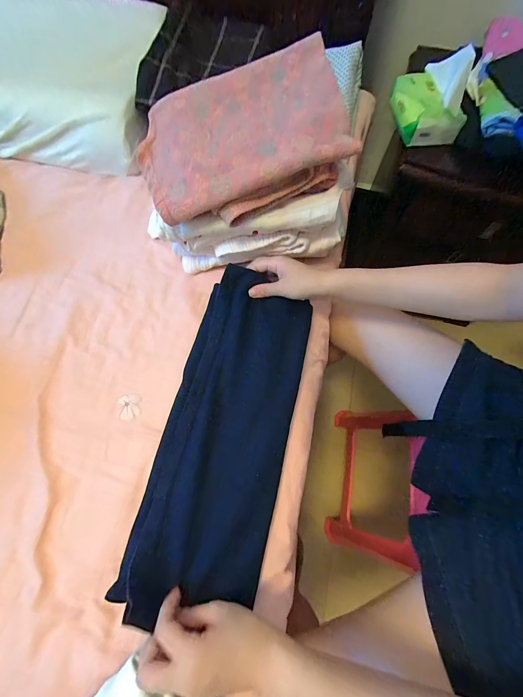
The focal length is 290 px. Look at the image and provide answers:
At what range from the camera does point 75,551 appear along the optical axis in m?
0.36

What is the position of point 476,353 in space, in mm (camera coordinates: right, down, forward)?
(326, 8, 437)

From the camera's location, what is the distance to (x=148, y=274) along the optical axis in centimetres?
48.9

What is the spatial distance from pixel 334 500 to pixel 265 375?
1.854 ft

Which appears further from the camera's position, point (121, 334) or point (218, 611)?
point (121, 334)

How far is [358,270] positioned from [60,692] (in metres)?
0.59

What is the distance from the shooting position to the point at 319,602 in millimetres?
669

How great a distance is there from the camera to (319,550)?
747mm

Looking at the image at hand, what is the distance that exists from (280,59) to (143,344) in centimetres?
42.7

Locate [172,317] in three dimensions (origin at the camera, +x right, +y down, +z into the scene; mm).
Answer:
(-144, -50, 465)

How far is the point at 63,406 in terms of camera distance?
409mm

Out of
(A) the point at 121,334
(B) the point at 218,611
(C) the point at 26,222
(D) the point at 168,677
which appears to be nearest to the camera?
(D) the point at 168,677

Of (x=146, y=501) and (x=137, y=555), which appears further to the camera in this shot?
(x=146, y=501)

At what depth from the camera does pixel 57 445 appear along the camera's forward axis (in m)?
0.39

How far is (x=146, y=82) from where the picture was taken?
1.667ft

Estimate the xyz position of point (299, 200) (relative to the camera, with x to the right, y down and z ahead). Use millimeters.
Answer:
(52, -200, 390)

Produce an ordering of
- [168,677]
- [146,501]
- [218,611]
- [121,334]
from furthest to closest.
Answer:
[121,334], [146,501], [218,611], [168,677]

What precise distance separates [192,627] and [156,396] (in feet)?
0.85

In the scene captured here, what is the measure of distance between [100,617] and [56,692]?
68mm

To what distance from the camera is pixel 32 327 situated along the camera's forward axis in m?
0.45

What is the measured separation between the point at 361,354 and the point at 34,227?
2.067 ft

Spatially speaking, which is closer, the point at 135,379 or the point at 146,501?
the point at 146,501

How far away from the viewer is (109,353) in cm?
44.3
